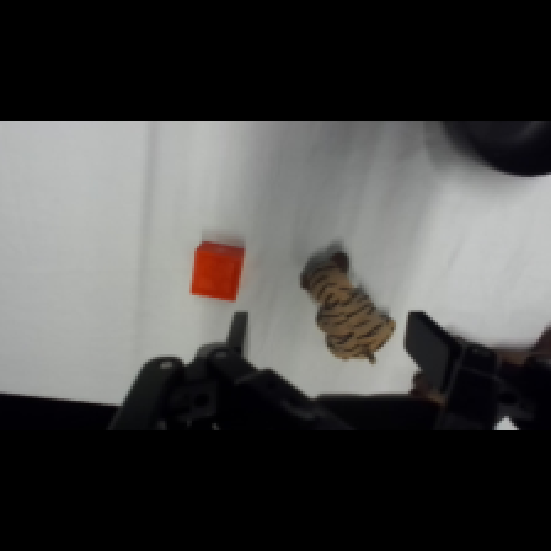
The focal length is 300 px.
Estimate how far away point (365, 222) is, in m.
0.385
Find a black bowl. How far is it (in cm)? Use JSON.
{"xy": [505, 146], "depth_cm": 35.4}
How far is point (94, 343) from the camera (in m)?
0.432
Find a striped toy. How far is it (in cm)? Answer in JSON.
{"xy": [345, 308], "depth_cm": 35.4}
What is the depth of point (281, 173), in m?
0.367
